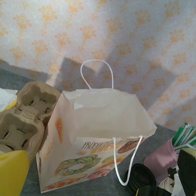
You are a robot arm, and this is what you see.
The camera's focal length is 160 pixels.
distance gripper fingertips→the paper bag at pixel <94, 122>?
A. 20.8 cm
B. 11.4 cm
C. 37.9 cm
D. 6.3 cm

C. 37.9 cm

